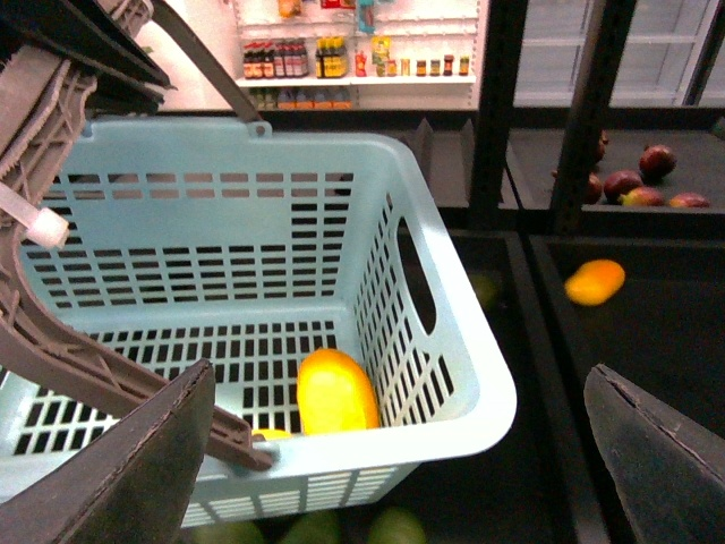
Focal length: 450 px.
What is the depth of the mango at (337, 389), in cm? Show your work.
Actual span ≈ 6.2 cm
Edges: (297, 394), (371, 385)
Span in the image = √((371 − 297)² + (394 − 385)²) = 75 px
Depth = focal length × actual span ÷ span in the image = 450 × 6.2 ÷ 75 = 37.2 cm
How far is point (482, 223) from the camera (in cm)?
71.4
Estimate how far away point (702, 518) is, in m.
0.07
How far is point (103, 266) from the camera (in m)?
0.42
